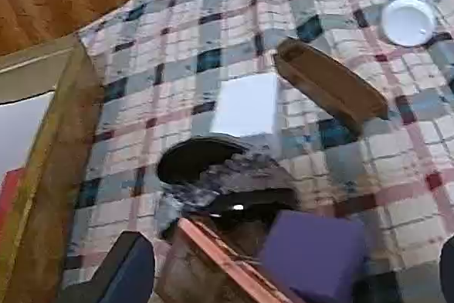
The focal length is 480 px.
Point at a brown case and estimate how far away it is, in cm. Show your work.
Location: (330, 86)
Endpoints: (315, 103), (344, 65)
Size in the image = √((344 - 315)² + (103 - 65)²) = 48 px
Real size ≈ 2.9 cm
Depth = focal length · real size / size in the image = 480 · 2.9 / 48 = 29.0 cm
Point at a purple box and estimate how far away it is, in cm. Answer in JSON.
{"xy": [316, 261], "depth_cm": 18.6}
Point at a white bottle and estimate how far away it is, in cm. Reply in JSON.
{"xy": [408, 19], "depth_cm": 29.2}
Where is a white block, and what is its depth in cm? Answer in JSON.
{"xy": [245, 106], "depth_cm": 27.0}
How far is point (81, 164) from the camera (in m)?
0.294
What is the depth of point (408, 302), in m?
0.180
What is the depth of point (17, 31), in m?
0.737
